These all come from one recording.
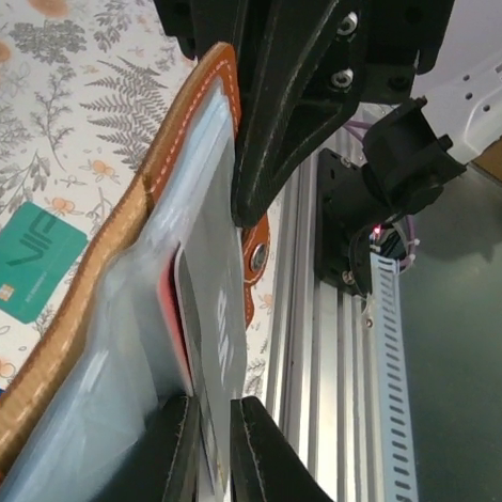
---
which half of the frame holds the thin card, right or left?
Left.
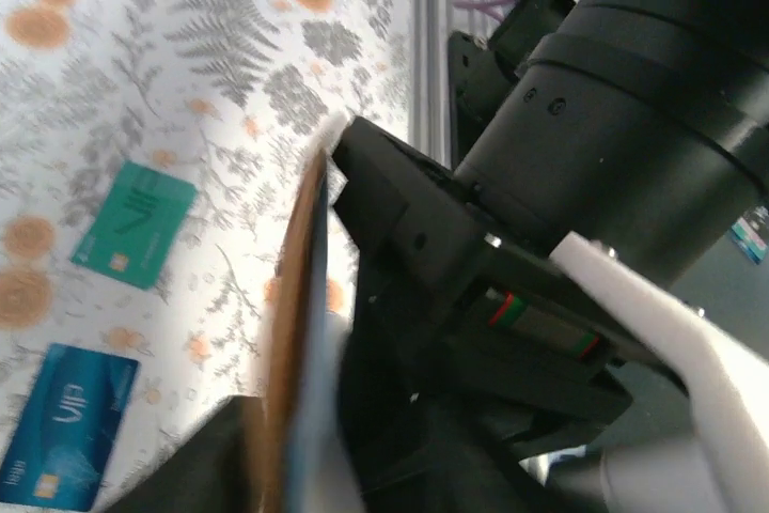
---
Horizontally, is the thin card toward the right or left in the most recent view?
Left.
